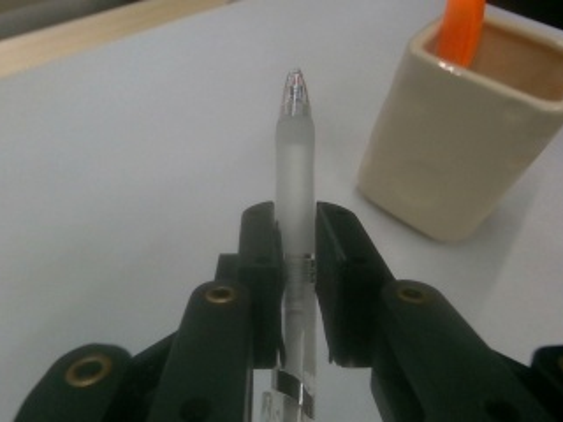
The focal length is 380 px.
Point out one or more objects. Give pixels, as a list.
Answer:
- frosted clear pen [294,203]

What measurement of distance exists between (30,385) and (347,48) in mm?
391

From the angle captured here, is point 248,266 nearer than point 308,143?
Yes

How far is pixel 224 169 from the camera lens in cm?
27.3

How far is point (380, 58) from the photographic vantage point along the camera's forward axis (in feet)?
1.305

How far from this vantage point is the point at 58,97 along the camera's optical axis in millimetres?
301

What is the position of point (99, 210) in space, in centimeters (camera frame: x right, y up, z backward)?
(-11.6, 0.1, -23.6)

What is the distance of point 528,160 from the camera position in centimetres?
19.4

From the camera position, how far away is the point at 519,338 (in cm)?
22.1

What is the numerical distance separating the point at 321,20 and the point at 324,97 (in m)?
0.149

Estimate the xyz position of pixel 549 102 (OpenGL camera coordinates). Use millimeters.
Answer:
(115, 47, -171)

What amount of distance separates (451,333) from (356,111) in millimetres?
296

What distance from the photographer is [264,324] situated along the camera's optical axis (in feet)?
0.255

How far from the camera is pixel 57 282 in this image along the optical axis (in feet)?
0.665

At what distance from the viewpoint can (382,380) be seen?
0.073 m

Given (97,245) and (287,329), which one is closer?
(287,329)

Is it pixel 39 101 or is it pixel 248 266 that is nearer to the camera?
pixel 248 266

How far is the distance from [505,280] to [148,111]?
0.283 m
